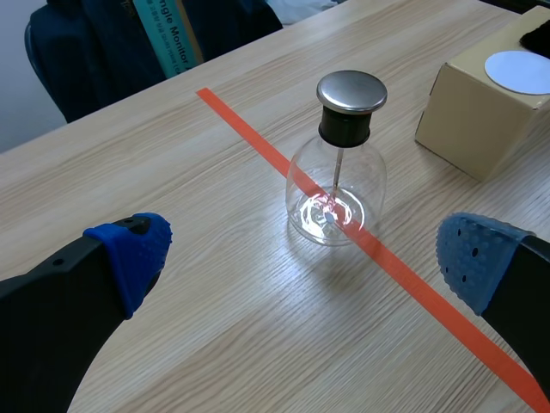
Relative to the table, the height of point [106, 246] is 22.8 cm.
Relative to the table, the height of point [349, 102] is 15.4 cm.
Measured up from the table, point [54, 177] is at 0.0 cm.
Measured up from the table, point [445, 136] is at 2.9 cm.
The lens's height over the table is 29.8 cm.
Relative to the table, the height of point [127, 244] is 22.4 cm.
